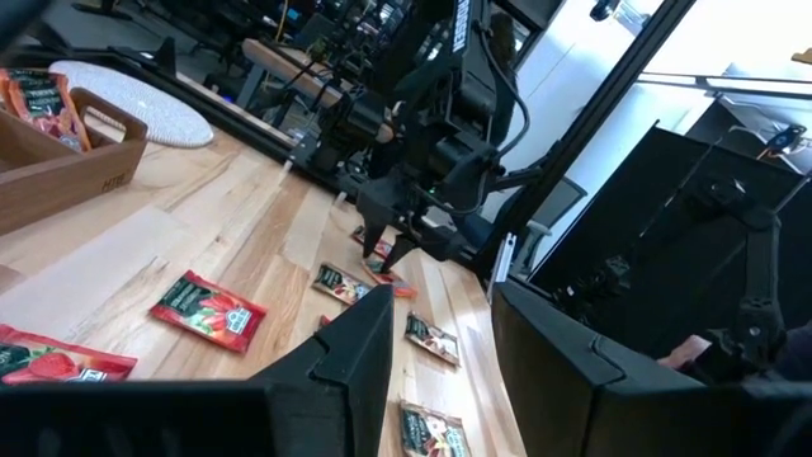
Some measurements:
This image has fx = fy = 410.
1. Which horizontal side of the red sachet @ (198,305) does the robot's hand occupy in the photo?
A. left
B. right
B
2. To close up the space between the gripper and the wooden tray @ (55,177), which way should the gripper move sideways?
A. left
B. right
A
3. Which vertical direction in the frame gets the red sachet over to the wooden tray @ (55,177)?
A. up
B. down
A
